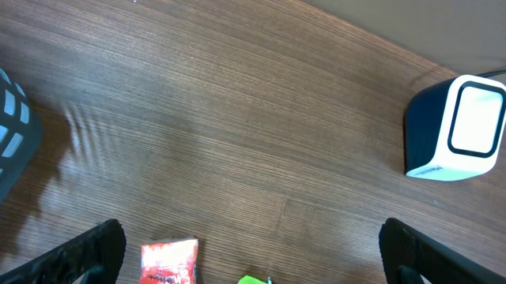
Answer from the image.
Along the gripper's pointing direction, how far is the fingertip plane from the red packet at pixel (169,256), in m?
0.095m
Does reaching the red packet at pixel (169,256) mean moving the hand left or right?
left
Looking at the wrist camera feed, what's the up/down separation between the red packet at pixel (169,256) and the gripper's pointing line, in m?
down by 0.127m
